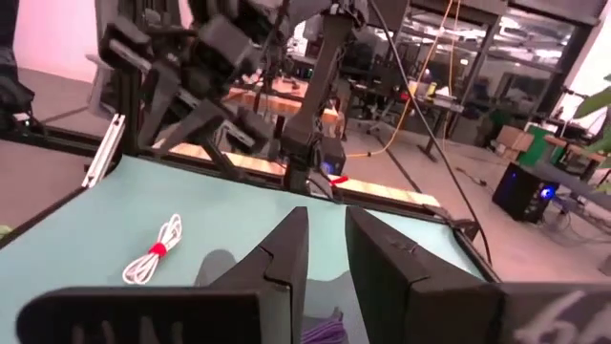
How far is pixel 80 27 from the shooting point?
322.5 cm

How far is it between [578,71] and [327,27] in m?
5.400

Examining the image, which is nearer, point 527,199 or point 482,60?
point 527,199

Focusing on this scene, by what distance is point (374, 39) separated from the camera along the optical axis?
13.548 feet

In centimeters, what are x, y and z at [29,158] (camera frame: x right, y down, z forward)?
(-52.1, -2.1, 58.4)

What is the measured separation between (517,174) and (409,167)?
1067 millimetres

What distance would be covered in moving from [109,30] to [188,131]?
12.4 centimetres

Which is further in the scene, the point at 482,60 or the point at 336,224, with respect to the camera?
the point at 482,60

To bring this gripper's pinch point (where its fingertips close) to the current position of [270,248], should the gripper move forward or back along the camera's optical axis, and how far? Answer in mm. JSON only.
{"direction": "back", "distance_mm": 36}

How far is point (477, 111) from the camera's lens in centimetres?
465.6

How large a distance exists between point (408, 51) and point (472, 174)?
1876 millimetres

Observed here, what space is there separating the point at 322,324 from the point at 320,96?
16.25 inches

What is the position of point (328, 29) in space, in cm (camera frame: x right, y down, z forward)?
(5.0, -27.0, 59.8)

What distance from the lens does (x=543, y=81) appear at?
4.422 m

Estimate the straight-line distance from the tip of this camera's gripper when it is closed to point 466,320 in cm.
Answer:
6.7

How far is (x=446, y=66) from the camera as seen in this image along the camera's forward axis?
4.364 metres

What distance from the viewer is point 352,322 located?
1.223 ft

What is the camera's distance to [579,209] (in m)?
2.985

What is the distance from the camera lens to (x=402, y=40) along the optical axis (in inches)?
167.59

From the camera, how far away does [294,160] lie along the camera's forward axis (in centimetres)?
66.7

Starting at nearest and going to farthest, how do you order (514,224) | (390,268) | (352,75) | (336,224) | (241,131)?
(390,268) → (241,131) → (336,224) → (514,224) → (352,75)

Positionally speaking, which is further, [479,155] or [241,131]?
[479,155]

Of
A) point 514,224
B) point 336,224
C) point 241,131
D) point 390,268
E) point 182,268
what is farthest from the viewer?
point 514,224

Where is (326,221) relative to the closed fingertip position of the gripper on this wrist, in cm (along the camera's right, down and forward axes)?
(3.6, 8.1, 49.2)

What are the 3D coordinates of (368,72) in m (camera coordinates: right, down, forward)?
(0.827, -1.237, 3.953)

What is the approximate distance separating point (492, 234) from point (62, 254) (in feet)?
9.584

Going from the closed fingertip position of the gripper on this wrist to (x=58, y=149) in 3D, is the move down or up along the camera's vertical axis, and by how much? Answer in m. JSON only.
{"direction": "up", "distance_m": 0.059}
